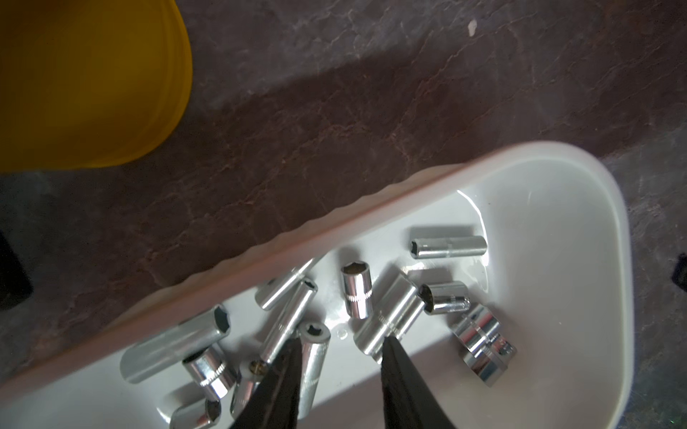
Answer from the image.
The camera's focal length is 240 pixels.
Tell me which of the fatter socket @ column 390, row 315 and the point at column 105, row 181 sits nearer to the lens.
The point at column 105, row 181.
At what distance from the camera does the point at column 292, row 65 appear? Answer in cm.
11.7 cm.
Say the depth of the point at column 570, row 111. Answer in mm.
151 mm.
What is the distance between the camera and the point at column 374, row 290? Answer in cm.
14.8 cm.
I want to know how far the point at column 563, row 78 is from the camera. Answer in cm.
14.6 cm.
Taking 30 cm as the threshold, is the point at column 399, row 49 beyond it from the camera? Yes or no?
No.
